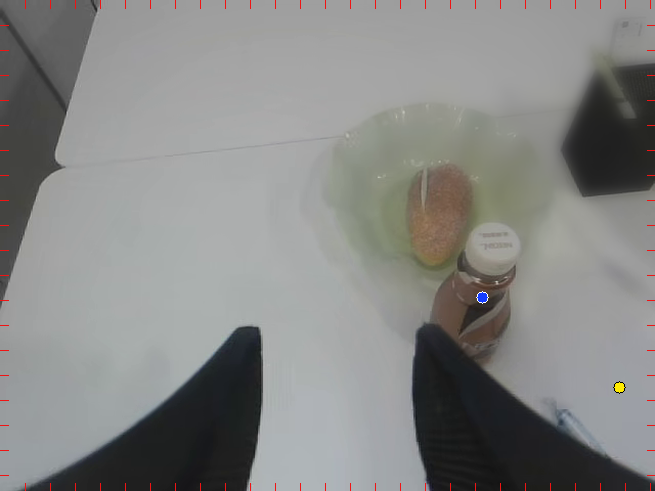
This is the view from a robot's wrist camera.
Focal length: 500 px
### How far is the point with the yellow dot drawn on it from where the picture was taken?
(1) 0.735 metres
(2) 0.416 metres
2

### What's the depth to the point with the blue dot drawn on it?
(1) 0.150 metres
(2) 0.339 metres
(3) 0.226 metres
2

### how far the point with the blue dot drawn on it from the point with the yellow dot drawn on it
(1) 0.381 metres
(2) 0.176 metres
2

